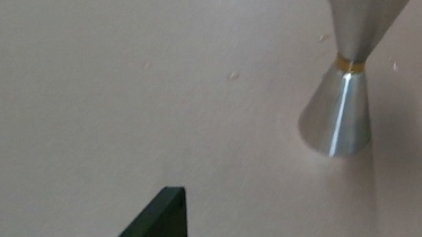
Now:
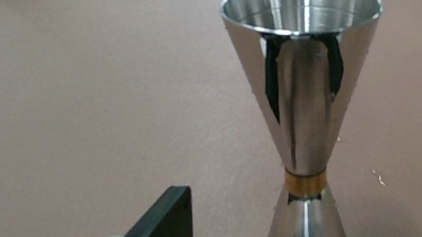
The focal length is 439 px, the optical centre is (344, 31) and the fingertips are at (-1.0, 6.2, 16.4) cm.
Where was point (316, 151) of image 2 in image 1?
[363, 48]
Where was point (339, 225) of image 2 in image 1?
[366, 96]
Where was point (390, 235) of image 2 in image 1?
[397, 107]
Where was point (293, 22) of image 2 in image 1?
out of view
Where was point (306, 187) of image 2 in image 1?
[350, 69]
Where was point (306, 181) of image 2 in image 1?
[351, 64]
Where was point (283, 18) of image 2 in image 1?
out of view
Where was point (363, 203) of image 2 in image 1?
[379, 81]
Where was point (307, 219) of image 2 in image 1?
[346, 89]
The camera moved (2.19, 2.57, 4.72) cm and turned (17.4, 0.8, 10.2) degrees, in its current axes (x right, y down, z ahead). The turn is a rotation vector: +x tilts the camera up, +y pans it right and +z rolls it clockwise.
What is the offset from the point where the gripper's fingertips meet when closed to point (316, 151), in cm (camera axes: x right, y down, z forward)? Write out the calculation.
Match in image 1: (363, 48)
Lens distortion: small
With the camera's turn undone = (363, 48) rotated by (-17.4, -0.8, -10.2) degrees = (373, 183)
Parallax in x = 373 − 316 = 57 px
Pixels from centre = 373 − 344 = 29 px
Depth = (focal length × move right − pixels from centre × move ahead) / parallax = (439 × 2.19 − 29 × 4.72) / 57 = (961.41 − 136.88) / 57 = 824.53 / 57 = 14.5 cm
Right of the camera = (x − centre x) × depth / focal length = (316 − 344) × 14.5 / 439 = -0.9 cm
Down from the camera = (y − centre y) × depth / focal length = (151 − 31) × 14.5 / 439 = 4.0 cm
Offset = (right, down, depth) − fingertips = (-0.9, 4.0, 14.5) − (-1.0, 6.2, 16.4) = (0.1, -2.2, -1.9) cm
Would closing now pinch that exact spot? no
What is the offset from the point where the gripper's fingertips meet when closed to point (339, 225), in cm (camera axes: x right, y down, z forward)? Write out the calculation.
Match in image 1: (366, 96)
Lens distortion: small
With the camera's turn undone = (366, 96) rotated by (-17.4, -0.8, -10.2) degrees = (387, 237)
Parallax in x = 387 − 339 = 48 px
Pixels from centre = 387 − 344 = 43 px
Depth = (focal length × move right − pixels from centre × move ahead) / parallax = (439 × 2.19 − 43 × 4.72) / 48 = (961.41 − 202.96) / 48 = 758.45 / 48 = 15.8 cm
Right of the camera = (x − centre x) × depth / focal length = (339 − 344) × 15.8 / 439 = -0.2 cm
Down from the camera = (y − centre y) × depth / focal length = (225 − 31) × 15.8 / 439 = 7.0 cm
Offset = (right, down, depth) − fingertips = (-0.2, 7.0, 15.8) − (-1.0, 6.2, 16.4) = (0.8, 0.8, -0.6) cm
Would closing now pinch that exact spot? yes
